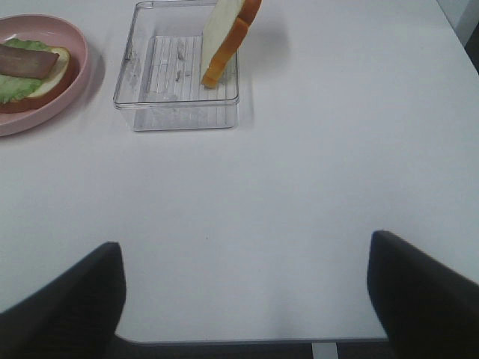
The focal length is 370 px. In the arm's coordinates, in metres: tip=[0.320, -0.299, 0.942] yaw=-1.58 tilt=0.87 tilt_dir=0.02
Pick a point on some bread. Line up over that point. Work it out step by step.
Bread: pixel (58, 78)
Spot straight below the gripper: (241, 330)
Offset right in the image: about -0.215 m
Offset up in the image: about 0.278 m
Image right, in the arm's axes = (cos(yaw), sin(yaw)) = (cos(-1.58), sin(-1.58)) = (-0.009, -1.000)
Image up, in the arm's axes = (-sin(yaw), cos(yaw)) = (1.000, -0.009)
Move = offset right * image right + offset up * image up = -0.215 * (-0.009, -1.000) + 0.278 * (1.000, -0.009) = (0.280, 0.212) m
Target = tip + move = (0.320, -0.299) + (0.280, 0.212) = (0.600, -0.087) m
Length of the move = sqrt(0.280^2 + 0.212^2) = 0.351 m
Lined up before moving (within 0.02 m)? 0.351 >= 0.02, so no
